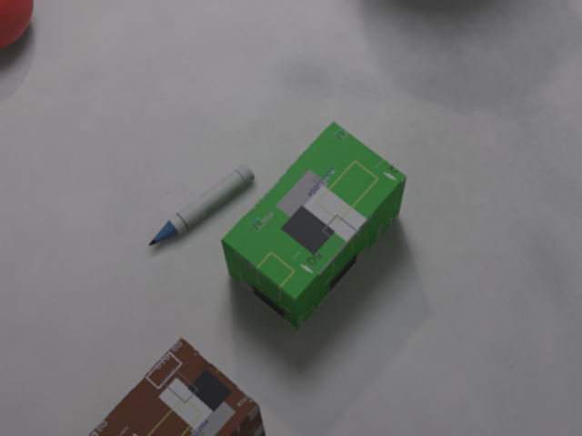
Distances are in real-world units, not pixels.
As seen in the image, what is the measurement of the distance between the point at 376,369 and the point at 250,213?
0.15 metres

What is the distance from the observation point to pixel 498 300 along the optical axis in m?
0.81

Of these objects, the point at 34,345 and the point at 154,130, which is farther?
the point at 154,130

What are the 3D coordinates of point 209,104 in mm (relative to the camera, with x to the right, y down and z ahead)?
(-67, -93, 873)

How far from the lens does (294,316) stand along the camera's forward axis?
2.525ft

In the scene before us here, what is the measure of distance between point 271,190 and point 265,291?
0.07 m

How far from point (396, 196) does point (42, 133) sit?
0.977 ft

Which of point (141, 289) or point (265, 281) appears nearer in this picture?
point (265, 281)

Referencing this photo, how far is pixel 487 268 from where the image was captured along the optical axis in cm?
81.7

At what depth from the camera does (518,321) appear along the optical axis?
80.1cm

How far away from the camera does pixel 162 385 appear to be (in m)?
0.63

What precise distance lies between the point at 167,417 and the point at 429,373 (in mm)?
239

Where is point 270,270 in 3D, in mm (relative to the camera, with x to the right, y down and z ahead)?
(-14, 36, 738)

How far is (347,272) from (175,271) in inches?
5.23

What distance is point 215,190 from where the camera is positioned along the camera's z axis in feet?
2.72

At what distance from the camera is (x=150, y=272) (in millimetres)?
821

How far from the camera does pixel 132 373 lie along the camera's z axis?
792mm

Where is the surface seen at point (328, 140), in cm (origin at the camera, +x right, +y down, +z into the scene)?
(2.7, -5.6, 77.4)

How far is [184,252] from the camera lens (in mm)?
826

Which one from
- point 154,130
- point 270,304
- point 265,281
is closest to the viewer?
point 265,281

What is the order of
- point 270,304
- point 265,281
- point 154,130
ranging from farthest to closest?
point 154,130, point 270,304, point 265,281

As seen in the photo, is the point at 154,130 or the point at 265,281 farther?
the point at 154,130

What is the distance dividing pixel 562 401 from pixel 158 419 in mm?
317
